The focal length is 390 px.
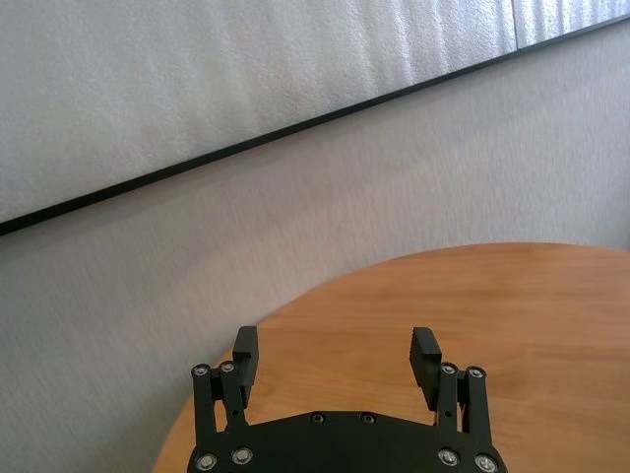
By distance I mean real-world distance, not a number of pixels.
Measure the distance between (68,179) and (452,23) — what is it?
65.3 centimetres

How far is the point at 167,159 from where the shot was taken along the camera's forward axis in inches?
17.66

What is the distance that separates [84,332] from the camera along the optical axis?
45.2 cm

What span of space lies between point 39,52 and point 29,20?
1.11 inches

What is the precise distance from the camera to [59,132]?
1.266 ft

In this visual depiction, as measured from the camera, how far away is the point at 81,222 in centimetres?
43.3

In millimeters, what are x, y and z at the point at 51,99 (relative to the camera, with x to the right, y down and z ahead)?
(-257, -140, 379)

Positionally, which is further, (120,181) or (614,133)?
(614,133)

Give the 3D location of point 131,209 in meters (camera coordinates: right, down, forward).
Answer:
(-0.214, -0.037, 0.459)

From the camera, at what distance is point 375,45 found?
1.932 feet

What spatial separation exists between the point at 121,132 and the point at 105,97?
0.125 feet

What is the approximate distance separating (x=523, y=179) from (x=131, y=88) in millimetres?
843

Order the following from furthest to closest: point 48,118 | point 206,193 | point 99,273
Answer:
1. point 206,193
2. point 99,273
3. point 48,118

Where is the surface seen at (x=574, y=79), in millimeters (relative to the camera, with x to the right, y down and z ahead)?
(659, -402, 954)

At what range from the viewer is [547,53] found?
0.877 m

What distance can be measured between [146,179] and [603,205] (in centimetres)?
128.4

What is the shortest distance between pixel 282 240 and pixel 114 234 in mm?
226

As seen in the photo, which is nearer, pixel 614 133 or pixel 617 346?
pixel 617 346

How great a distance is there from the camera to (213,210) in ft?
1.687

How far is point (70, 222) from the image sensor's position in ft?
1.401

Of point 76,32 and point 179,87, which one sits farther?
point 179,87

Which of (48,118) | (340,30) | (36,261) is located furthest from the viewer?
(340,30)

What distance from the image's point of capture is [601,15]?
3.104 ft
